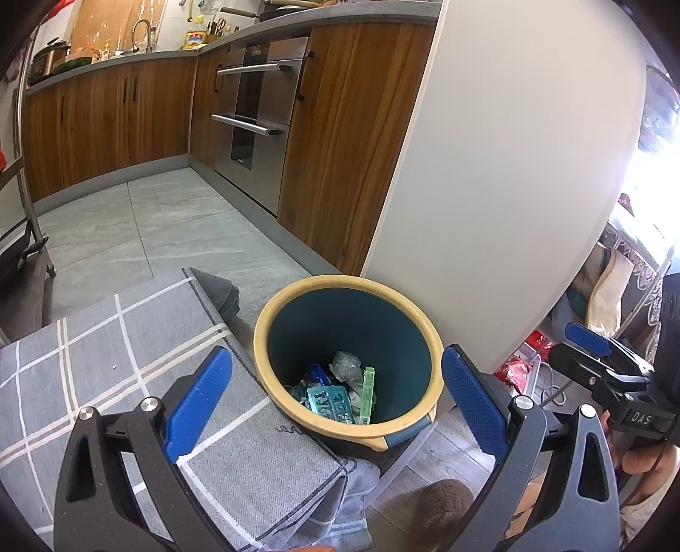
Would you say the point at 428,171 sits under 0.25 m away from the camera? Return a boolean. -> False
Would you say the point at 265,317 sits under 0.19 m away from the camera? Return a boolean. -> False
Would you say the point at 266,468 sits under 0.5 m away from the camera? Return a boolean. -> True
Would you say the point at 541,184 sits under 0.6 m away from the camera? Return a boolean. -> True
